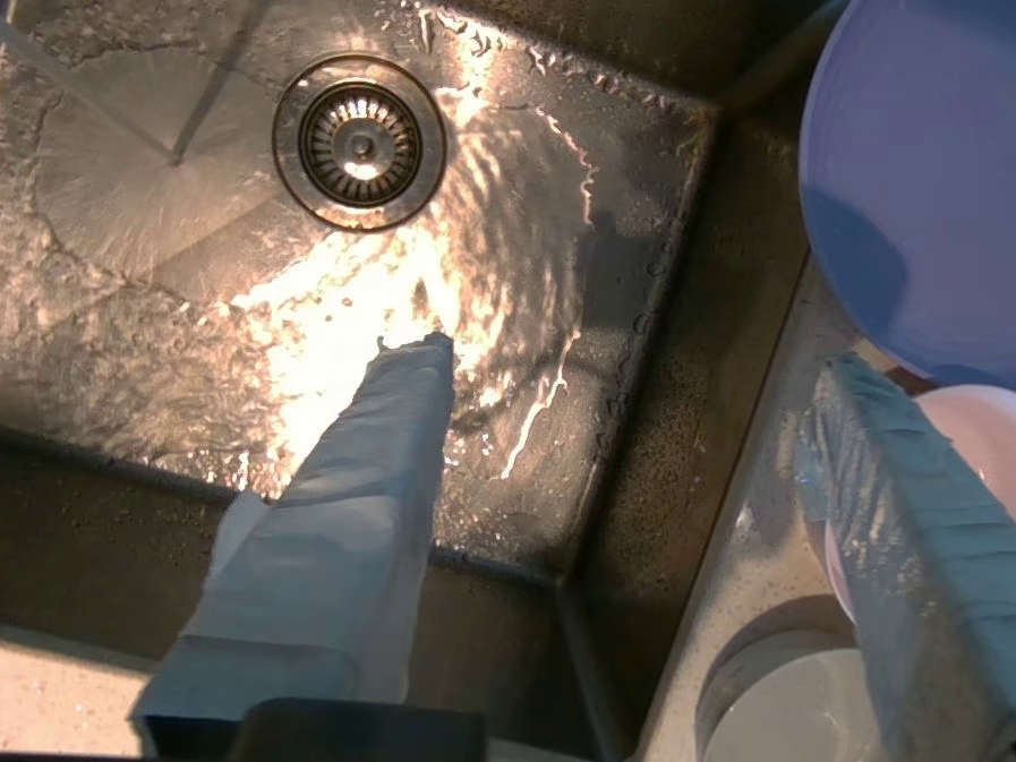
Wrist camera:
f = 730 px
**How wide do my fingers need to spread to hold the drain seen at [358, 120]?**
11.9 cm

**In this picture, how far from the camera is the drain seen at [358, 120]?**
52.2 cm

